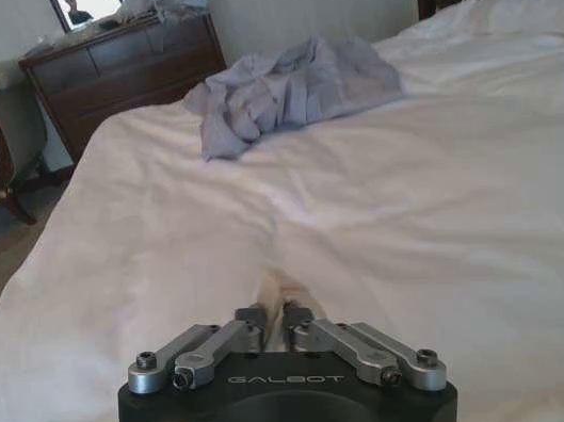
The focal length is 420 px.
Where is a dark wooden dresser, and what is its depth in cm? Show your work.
Position in the image: (145, 62)
Endpoints: (48, 111), (210, 21)
Apparent span = sqrt((210 - 48)^2 + (111 - 21)^2) = 185 px
True span ≈ 113.0 cm
Distance from the camera = focal length * true span / apparent span = 420 * 113.0 / 185 = 256.5 cm
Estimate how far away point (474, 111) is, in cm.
61.7
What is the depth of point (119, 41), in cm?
246.5
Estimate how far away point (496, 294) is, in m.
0.32
